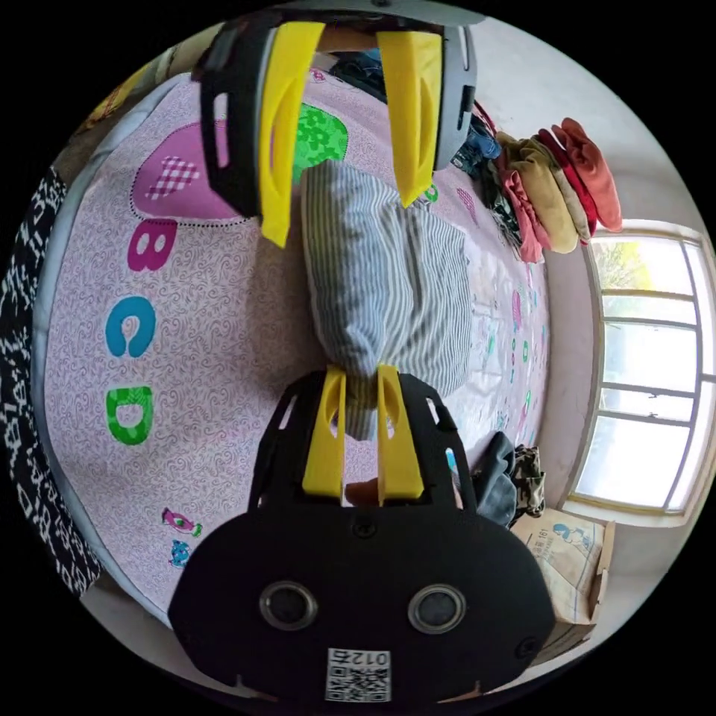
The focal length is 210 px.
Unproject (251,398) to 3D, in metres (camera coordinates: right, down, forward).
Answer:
(-0.089, 0.028, 0.159)

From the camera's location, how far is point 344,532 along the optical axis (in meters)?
0.043

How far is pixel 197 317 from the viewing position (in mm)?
129

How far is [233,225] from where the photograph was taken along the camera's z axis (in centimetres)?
13.2

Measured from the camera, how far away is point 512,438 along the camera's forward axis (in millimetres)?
705

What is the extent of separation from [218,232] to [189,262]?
3.3cm

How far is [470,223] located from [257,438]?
54.0 cm

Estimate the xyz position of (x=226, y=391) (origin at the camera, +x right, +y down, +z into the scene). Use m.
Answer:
(-0.105, 0.021, 0.146)

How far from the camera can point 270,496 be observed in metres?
0.055

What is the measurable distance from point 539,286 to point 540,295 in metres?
0.064

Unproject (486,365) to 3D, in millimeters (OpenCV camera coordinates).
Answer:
(296, 1, 438)

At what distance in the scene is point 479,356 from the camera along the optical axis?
406 mm

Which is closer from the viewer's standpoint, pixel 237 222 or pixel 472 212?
pixel 237 222

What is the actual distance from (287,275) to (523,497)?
1.015 m

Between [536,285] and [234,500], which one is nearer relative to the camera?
[234,500]

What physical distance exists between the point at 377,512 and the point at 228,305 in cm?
16.6

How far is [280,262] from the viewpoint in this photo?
0.531 ft

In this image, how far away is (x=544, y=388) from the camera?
47.43 inches

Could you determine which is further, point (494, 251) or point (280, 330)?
point (494, 251)

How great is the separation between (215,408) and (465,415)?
422 millimetres

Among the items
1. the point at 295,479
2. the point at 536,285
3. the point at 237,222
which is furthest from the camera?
the point at 536,285

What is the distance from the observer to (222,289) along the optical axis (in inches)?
5.40

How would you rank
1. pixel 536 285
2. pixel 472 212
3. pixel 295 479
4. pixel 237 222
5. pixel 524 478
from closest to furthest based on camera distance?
pixel 295 479 → pixel 237 222 → pixel 472 212 → pixel 524 478 → pixel 536 285
